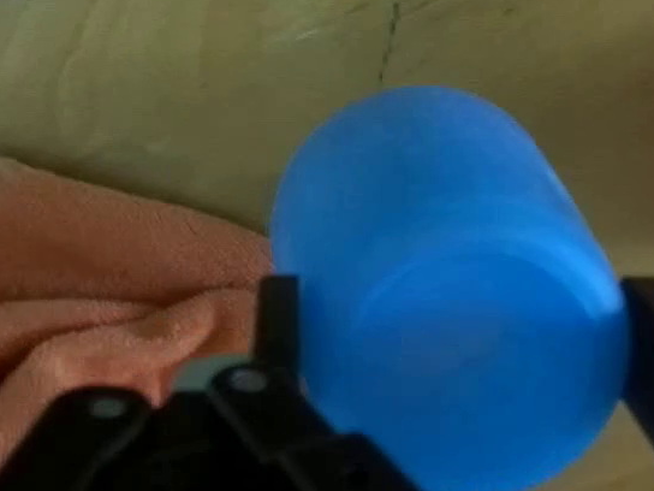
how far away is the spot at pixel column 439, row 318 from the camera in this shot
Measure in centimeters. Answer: 15.0 cm.
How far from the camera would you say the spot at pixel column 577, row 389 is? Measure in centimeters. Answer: 15.4 cm.
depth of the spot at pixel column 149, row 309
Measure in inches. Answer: 12.4 in.
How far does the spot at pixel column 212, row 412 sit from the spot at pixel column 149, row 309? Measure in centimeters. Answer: 20.0 cm.
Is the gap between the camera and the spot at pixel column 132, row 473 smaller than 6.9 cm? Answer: No.
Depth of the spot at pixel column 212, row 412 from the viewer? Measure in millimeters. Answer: 119 mm.
